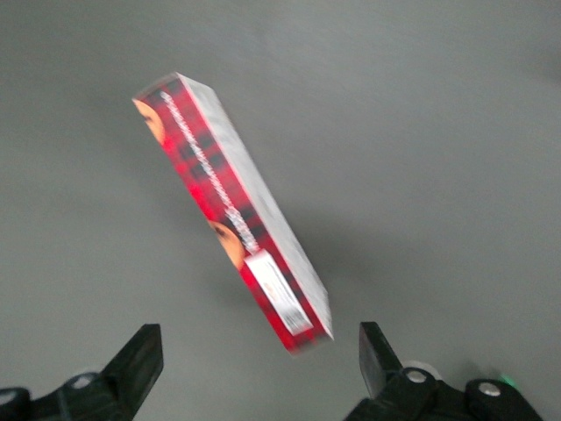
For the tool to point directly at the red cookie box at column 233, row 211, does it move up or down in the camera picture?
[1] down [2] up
2
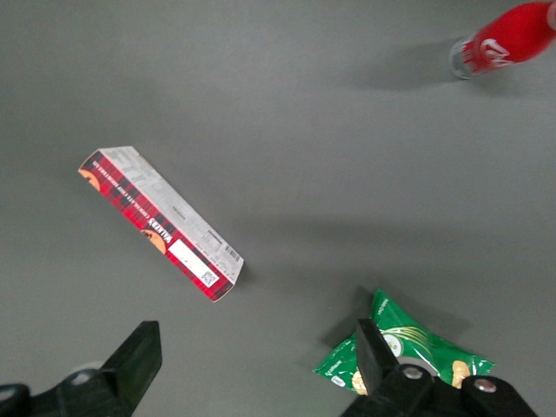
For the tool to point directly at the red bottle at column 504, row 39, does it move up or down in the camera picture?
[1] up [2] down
1
